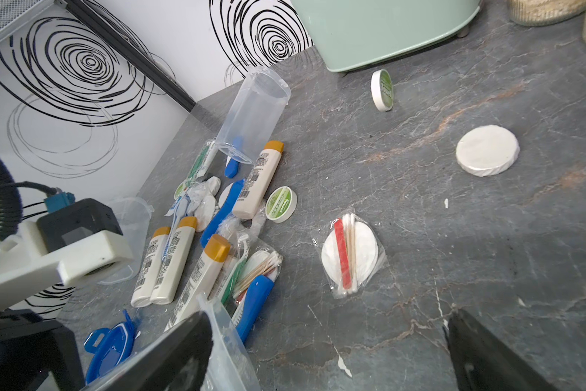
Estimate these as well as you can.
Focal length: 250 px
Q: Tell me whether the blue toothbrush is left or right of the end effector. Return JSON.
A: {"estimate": "left"}
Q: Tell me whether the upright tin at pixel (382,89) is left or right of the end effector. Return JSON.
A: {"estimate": "right"}
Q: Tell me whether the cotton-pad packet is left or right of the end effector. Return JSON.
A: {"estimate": "right"}
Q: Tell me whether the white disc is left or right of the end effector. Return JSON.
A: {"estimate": "right"}
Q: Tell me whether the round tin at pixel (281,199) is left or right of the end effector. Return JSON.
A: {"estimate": "left"}
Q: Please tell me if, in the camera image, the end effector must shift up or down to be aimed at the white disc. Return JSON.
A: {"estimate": "up"}
